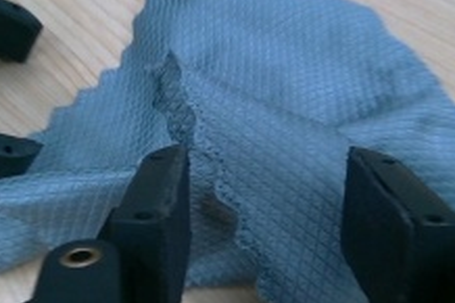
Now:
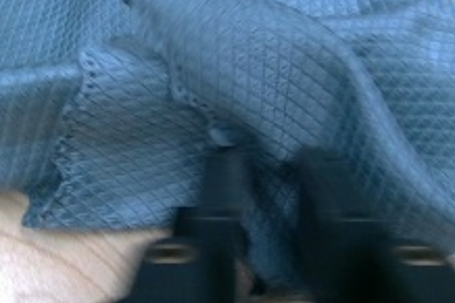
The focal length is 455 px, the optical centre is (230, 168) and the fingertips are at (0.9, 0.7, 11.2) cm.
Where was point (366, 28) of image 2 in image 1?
[380, 130]
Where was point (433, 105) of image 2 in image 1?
[443, 186]
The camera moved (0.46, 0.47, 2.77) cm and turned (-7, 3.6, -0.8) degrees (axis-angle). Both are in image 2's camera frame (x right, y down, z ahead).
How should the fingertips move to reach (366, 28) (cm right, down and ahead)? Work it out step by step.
In image 1: (380, 130)
Lens distortion: small
Without the rotation = (380, 130) rotated by (7, -3.6, 0.8) degrees = (352, 76)
Shift in y = 76 - 28 = 48 px
Pixels from centre = 76 - 168 = -92 px
Depth = (focal length * move down - pixels from centre * move ahead) / shift = (455 * 0.47 - (-92) * 2.77) / 48 = (213.85 - (-254.84)) / 48 = 468.69 / 48 = 9.8 cm
Right of the camera = (x - centre x) * depth / focal length = (366 - 230) * 9.8 / 455 = 2.9 cm
Down from the camera = (y - centre y) * depth / focal length = (28 - 168) * 9.8 / 455 = -3.0 cm
From the fingertips = (right, down, depth) - fingertips = (2.9, -3.0, 9.8) - (0.9, 0.7, 11.2) = (2.0, -3.7, -1.4) cm
Between the fingers? no
